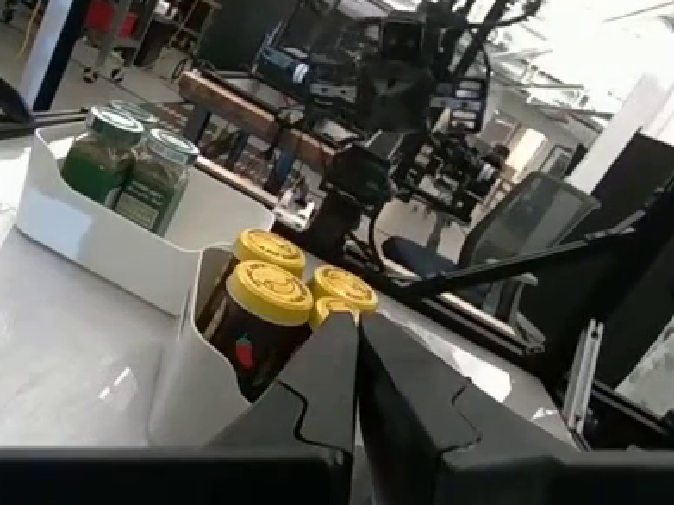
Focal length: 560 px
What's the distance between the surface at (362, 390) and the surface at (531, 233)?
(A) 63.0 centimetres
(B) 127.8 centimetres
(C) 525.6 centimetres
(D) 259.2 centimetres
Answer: D
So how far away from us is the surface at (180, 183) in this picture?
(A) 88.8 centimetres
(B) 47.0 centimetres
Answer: B
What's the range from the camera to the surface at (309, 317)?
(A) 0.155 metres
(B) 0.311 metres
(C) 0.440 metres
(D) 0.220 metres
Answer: B
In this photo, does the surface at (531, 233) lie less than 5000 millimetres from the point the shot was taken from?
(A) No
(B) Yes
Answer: B
